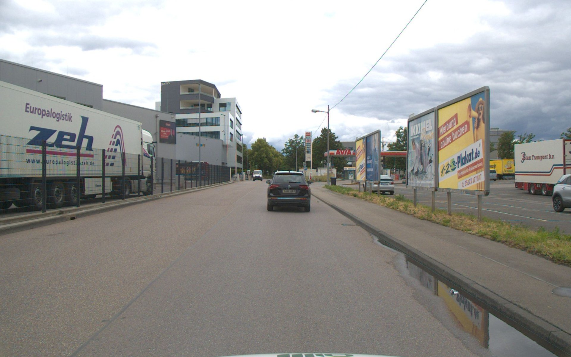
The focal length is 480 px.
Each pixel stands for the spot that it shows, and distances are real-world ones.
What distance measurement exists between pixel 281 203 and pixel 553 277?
505 inches

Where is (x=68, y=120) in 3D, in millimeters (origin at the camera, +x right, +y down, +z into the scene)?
(-8766, -2065, 18991)

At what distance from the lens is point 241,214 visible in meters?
17.7

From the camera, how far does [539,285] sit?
20.6 feet

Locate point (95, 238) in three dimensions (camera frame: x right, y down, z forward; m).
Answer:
(-4.53, 1.38, 11.16)

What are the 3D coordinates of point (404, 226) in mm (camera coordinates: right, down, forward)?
(3136, 1340, 13193)

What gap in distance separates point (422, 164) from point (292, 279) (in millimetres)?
12642

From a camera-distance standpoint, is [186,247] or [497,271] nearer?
[497,271]

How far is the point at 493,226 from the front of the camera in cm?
1197

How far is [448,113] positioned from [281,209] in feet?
26.3

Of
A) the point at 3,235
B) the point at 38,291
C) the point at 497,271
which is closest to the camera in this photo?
the point at 38,291

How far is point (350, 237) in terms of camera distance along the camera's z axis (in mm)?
12041

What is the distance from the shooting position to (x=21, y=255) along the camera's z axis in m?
8.61

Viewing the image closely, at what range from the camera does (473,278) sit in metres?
6.82

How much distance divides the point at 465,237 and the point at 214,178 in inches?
1765

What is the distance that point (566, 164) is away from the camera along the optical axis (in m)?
33.6

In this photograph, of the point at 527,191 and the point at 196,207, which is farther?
the point at 527,191

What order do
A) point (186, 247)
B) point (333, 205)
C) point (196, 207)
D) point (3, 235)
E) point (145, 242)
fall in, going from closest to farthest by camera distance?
point (186, 247), point (145, 242), point (3, 235), point (196, 207), point (333, 205)

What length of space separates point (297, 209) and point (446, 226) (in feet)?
27.5

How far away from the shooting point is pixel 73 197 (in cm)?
1935

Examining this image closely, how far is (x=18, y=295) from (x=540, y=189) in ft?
130

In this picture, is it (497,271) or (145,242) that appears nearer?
(497,271)

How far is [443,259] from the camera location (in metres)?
8.21
